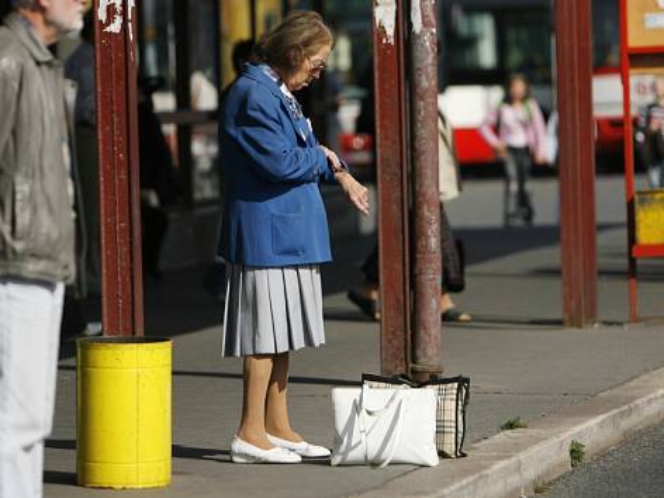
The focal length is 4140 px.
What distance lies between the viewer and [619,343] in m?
23.7

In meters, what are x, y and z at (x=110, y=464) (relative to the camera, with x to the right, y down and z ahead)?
(-0.80, 0.78, 14.92)

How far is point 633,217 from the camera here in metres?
26.1

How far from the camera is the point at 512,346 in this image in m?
23.9

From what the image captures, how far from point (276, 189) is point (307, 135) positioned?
420 mm

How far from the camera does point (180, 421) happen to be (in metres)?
18.6

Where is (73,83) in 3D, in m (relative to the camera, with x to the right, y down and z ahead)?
(-1.73, -1.11, 27.74)

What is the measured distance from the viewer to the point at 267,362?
16275 millimetres

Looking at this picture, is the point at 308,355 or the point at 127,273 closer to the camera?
the point at 127,273

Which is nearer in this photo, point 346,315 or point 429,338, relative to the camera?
point 429,338

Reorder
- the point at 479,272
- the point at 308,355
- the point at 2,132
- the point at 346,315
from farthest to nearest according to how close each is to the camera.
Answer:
the point at 479,272 → the point at 346,315 → the point at 308,355 → the point at 2,132

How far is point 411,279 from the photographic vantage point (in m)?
20.5

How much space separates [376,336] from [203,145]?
12055mm

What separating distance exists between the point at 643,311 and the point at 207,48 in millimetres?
11528

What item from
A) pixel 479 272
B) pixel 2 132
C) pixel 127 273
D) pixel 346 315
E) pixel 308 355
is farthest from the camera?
pixel 479 272

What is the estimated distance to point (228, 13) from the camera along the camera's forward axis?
129 ft

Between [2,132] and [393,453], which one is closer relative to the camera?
[2,132]

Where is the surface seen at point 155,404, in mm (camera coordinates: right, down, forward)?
(-635, 559, 14879)

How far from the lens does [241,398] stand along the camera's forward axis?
20.0 meters

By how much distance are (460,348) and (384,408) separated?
27.1 ft

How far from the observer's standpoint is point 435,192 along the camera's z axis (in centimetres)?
1971

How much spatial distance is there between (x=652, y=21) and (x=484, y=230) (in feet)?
63.8

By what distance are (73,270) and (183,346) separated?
12414 mm
